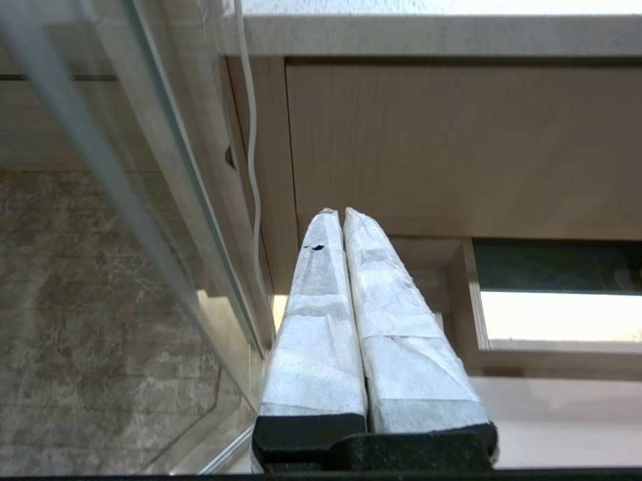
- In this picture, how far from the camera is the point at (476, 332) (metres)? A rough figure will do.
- It's about 0.68 metres away.
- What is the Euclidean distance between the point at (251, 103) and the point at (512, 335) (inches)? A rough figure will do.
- approx 26 inches
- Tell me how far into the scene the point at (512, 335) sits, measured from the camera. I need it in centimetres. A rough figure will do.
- It's 82 centimetres away.
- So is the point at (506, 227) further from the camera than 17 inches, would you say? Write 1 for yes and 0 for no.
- 1
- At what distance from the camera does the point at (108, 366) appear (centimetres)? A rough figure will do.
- The point at (108, 366) sits about 96 centimetres away.
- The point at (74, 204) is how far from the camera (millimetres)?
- The depth is 1192 millimetres.
